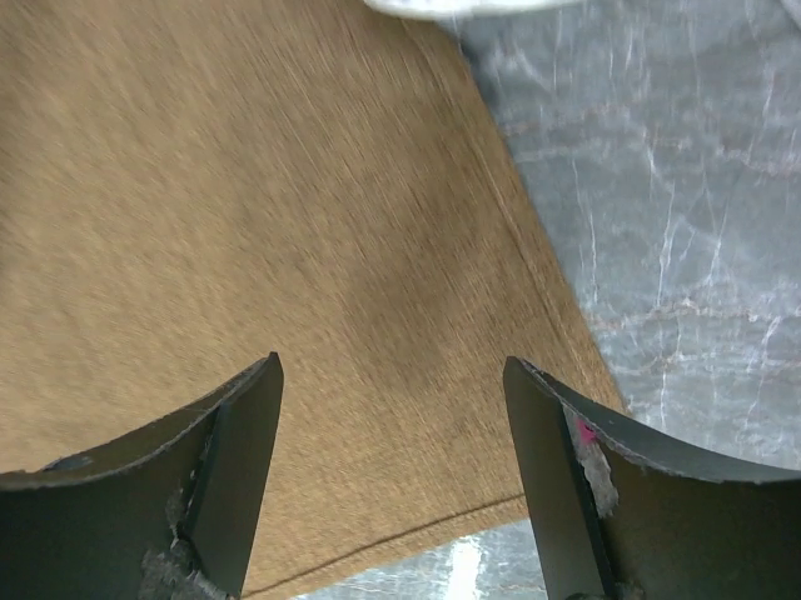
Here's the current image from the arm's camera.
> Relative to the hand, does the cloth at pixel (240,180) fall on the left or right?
Left
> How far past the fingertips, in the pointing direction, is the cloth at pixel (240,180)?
~0.070 metres
